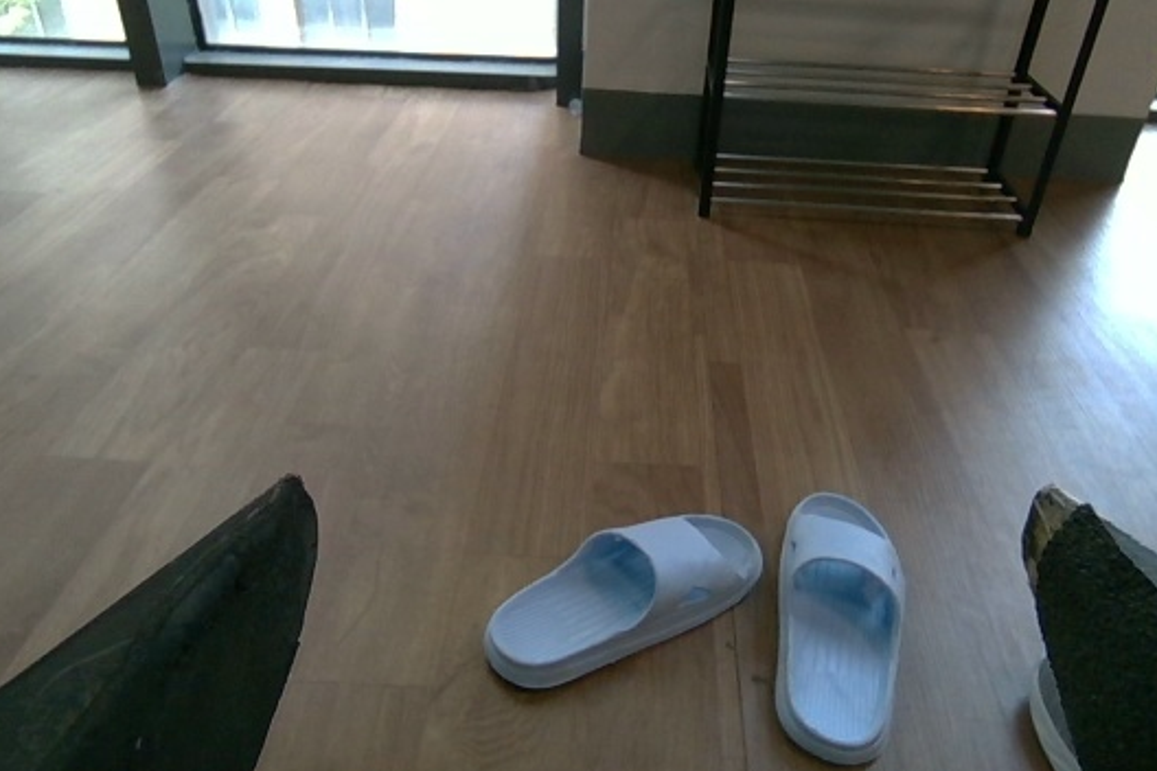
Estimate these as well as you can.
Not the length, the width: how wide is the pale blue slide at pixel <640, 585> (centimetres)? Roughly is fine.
Approx. 9 cm
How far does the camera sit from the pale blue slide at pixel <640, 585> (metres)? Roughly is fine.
Approx. 0.68 m
